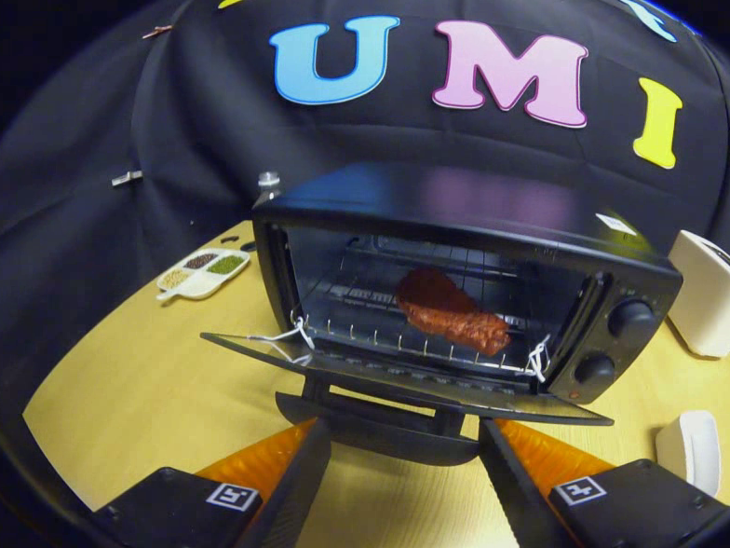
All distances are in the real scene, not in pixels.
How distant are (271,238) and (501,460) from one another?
229 millimetres

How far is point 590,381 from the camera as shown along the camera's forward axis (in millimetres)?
187

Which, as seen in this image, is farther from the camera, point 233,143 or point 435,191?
point 233,143

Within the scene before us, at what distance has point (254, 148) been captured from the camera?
691 mm

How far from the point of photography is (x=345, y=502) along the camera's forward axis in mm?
170

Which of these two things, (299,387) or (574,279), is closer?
(574,279)

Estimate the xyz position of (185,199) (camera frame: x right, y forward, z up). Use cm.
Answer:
(-55.6, 79.8, 27.0)

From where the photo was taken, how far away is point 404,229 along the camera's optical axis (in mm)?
197

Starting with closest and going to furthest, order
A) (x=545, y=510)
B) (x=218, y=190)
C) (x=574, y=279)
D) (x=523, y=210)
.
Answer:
1. (x=545, y=510)
2. (x=574, y=279)
3. (x=523, y=210)
4. (x=218, y=190)

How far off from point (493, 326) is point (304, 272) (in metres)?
0.187

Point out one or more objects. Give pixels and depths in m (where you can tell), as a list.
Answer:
- yellow wooden table (148, 399)
- wire rack (371, 310)
- white box-shaped appliance (716, 292)
- black toaster oven (465, 231): 0.184 m
- bottle cap (270, 180): 0.389 m

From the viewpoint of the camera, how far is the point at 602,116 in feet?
1.504

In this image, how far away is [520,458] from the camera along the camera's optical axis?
0.084 m

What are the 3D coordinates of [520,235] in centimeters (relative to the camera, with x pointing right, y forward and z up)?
(9.6, 17.3, 3.0)

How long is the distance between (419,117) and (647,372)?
2.253 ft

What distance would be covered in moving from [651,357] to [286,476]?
0.458 m

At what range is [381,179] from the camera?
11.52 inches

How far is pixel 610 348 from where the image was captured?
0.171 m
